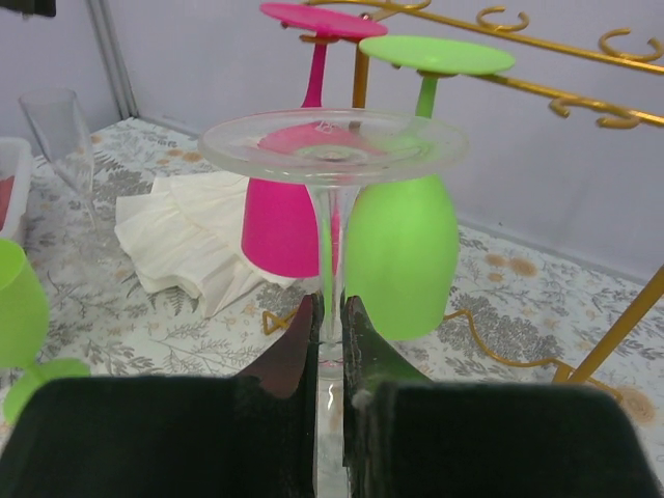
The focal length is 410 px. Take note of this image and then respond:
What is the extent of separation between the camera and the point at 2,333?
0.975 ft

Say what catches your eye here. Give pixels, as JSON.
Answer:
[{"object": "clear wine glass", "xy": [332, 150]}]

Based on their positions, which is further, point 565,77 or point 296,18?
point 565,77

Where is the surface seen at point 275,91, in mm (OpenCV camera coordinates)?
(-107, -288, 721)

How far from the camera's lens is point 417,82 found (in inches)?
23.82

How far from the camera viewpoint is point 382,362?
0.285 feet

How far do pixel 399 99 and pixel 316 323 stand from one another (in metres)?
0.588

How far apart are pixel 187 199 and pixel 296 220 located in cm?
37.4

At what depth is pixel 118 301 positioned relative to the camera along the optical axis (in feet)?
1.623

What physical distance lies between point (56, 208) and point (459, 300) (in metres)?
0.617

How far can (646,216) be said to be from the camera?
0.574m

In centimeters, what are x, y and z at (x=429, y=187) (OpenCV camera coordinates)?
(5.3, -3.8, 23.0)

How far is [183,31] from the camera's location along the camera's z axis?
2.400 ft

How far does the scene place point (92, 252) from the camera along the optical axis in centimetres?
55.4

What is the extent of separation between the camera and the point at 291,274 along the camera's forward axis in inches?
11.71

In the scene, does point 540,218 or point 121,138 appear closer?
point 540,218

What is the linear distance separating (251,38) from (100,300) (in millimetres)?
482

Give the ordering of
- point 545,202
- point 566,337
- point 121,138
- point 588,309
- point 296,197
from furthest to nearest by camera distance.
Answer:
point 121,138 → point 545,202 → point 588,309 → point 566,337 → point 296,197
